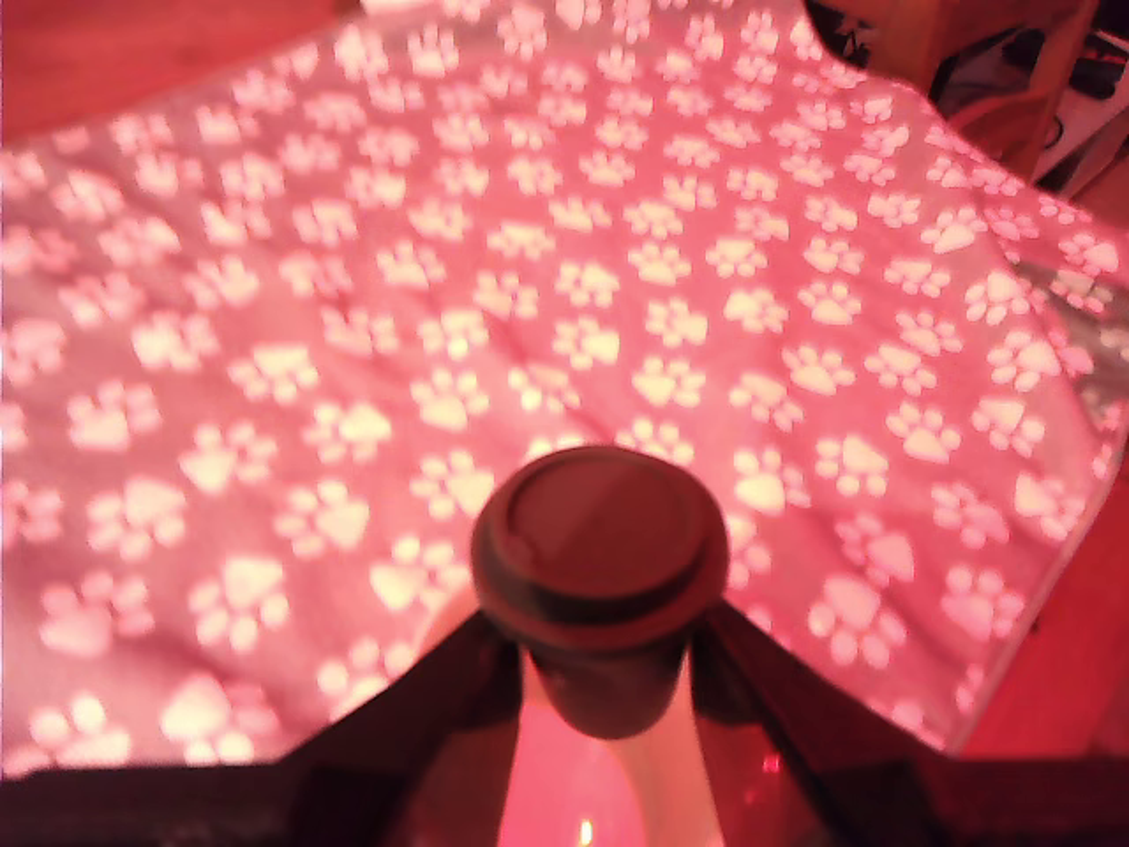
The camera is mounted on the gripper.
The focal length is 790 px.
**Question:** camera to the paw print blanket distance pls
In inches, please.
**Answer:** 13.7 inches.

